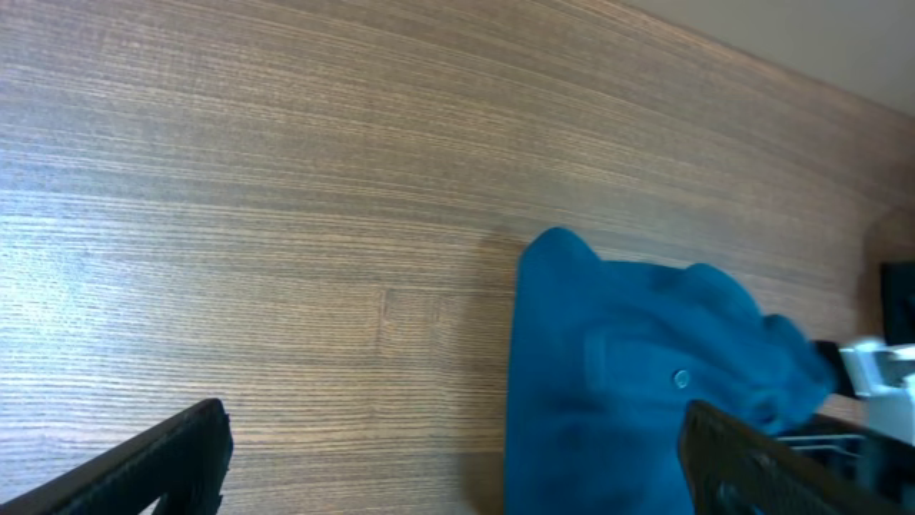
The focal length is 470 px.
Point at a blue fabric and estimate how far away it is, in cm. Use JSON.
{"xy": [621, 322], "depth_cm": 32.5}
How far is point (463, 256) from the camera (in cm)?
32.6
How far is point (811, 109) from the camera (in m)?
0.500
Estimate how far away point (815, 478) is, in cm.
6.3
